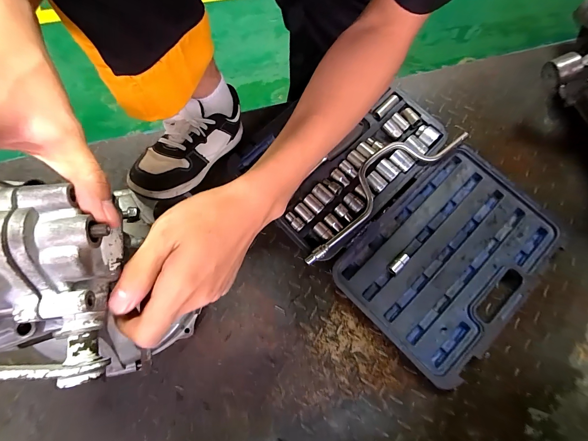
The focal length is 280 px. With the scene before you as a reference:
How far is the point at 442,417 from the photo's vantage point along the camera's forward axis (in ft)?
1.53

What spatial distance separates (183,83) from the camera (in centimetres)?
32.5

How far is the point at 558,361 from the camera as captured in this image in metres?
0.49

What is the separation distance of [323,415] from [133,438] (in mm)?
313

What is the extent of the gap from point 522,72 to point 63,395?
1.13 metres

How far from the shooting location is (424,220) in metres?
0.53

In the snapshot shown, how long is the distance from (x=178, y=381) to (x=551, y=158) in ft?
2.71

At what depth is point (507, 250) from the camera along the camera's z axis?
502mm

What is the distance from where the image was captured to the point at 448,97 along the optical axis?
0.63 m

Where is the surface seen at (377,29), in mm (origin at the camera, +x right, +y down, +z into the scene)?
(85, -196, 287)

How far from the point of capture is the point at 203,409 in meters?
0.47

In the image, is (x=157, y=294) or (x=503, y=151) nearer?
(x=157, y=294)

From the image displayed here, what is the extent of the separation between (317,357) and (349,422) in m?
0.11

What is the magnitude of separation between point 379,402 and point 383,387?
0.079 ft

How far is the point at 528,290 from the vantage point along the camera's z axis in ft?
1.52

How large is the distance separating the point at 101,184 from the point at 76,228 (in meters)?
0.03

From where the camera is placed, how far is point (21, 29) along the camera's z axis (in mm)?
165

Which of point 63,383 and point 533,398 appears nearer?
point 63,383

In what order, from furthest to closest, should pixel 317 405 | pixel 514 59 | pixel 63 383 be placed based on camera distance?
1. pixel 514 59
2. pixel 317 405
3. pixel 63 383

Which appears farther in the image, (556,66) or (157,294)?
(556,66)

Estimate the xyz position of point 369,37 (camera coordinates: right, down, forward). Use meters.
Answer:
(0.078, -0.189, 0.289)

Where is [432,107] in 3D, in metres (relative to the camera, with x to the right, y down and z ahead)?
(0.303, -0.248, 0.615)

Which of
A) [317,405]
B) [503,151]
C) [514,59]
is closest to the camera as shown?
[317,405]
